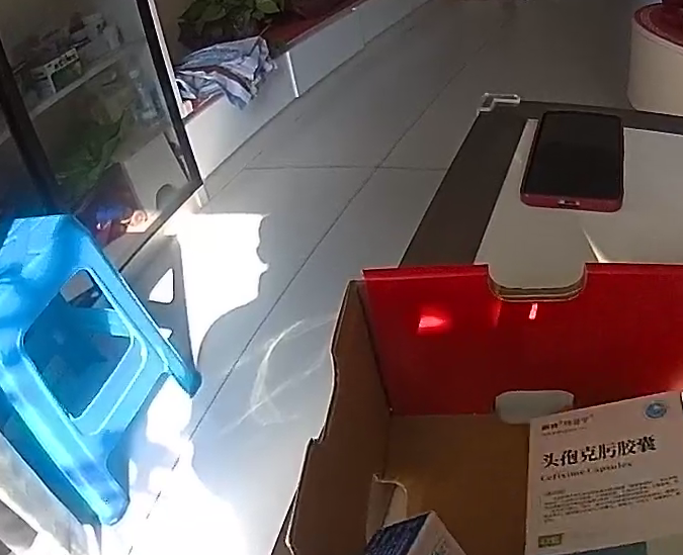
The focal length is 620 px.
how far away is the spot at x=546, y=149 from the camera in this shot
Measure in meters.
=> Roughly 0.481 meters.
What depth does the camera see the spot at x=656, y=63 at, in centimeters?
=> Its depth is about 136.1 centimeters.
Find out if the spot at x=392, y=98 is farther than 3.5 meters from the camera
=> no
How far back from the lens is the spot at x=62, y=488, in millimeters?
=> Maybe 875 millimeters.
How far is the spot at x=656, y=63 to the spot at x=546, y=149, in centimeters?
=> Approximately 115.6 centimeters.
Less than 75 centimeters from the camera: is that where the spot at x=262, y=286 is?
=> no
